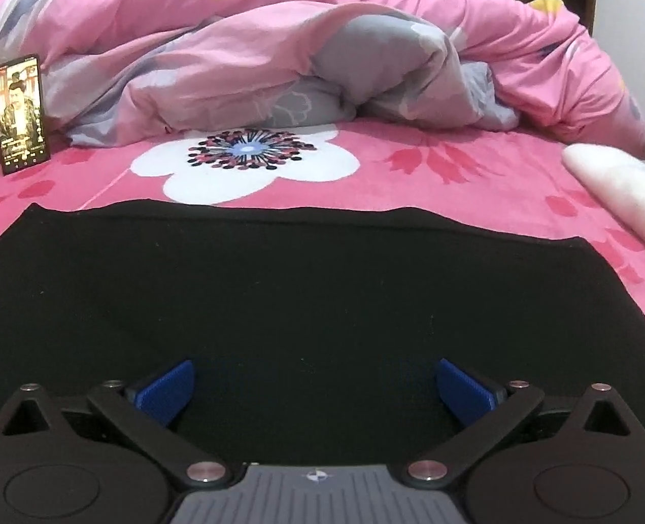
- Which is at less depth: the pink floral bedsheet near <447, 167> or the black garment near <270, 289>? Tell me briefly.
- the black garment
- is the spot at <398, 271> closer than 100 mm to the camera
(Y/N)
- N
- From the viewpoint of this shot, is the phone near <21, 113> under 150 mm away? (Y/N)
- N
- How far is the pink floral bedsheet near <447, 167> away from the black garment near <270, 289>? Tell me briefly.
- My estimate is 264 mm.
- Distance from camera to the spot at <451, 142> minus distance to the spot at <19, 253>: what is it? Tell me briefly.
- About 231 mm further away.
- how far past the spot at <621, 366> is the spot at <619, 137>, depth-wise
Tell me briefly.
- The gap is 325 mm.
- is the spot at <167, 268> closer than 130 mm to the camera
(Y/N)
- N
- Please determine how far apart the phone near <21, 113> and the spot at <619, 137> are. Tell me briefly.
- Close to 893 mm.
